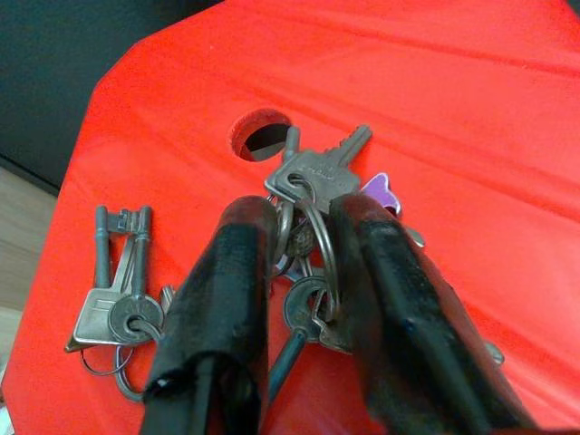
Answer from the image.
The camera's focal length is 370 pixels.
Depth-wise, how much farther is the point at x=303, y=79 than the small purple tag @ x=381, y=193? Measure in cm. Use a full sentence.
From the camera, the point at x=303, y=79 is more distant than the small purple tag @ x=381, y=193 by 4.9 centimeters.
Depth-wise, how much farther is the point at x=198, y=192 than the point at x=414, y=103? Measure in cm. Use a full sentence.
From the camera, the point at x=198, y=192 is more distant than the point at x=414, y=103 by 2.1 centimeters.
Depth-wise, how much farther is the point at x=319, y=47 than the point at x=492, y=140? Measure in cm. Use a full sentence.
From the camera, the point at x=319, y=47 is more distant than the point at x=492, y=140 by 5.4 centimeters.
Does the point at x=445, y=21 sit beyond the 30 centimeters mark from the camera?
No.
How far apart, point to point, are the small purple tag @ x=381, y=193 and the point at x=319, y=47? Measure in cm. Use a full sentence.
The direct distance between the small purple tag @ x=381, y=193 and the point at x=319, y=47 works out to 9.1 centimeters.
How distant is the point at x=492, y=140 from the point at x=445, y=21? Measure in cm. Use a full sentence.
Between the point at x=445, y=21 and the point at x=492, y=140, the distance is 6.1 centimeters.
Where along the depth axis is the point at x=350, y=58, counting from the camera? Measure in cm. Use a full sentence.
The point at x=350, y=58 is at a depth of 15.8 centimeters.
